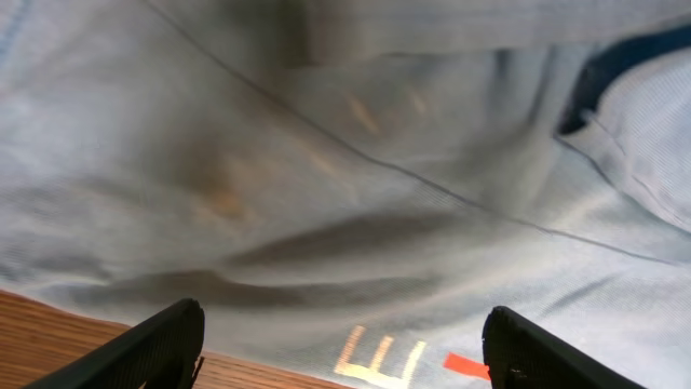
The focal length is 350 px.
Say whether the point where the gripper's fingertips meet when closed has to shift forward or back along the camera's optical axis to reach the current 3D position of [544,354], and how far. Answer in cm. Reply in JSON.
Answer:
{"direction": "back", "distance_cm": 2.6}

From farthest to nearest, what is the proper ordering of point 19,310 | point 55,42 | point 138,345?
1. point 19,310
2. point 55,42
3. point 138,345

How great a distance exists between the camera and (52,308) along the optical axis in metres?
0.131

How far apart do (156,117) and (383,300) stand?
0.103 metres

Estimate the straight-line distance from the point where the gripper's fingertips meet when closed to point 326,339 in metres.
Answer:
0.053

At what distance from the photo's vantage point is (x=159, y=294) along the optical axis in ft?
0.427

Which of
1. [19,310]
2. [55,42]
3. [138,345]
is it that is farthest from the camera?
[19,310]

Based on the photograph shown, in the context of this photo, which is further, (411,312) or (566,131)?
(411,312)

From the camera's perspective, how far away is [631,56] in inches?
3.96

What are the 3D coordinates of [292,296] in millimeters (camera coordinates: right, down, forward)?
(-21, 38, 133)

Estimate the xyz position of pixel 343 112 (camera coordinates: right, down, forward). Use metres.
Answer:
(-0.001, -0.026, 0.109)

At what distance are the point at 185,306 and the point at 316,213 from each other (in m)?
0.049

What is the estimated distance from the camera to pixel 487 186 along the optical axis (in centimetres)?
12.1

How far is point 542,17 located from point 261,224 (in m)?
0.107

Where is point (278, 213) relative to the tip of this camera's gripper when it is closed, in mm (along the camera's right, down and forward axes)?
(-23, -28, 25)

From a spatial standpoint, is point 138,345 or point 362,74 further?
point 362,74

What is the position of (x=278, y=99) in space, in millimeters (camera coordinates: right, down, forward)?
(-21, -29, 108)

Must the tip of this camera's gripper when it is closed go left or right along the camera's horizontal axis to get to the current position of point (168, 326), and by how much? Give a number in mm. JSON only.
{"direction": "left", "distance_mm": 39}

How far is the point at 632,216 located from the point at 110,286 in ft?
0.635

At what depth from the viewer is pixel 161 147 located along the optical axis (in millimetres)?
111

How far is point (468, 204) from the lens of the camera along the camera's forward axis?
12.4cm

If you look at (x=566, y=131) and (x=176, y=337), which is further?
(x=566, y=131)

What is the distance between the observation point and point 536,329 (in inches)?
3.03

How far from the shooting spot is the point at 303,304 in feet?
0.441

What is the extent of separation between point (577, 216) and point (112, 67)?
0.158 meters

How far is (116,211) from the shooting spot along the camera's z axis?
0.387 feet
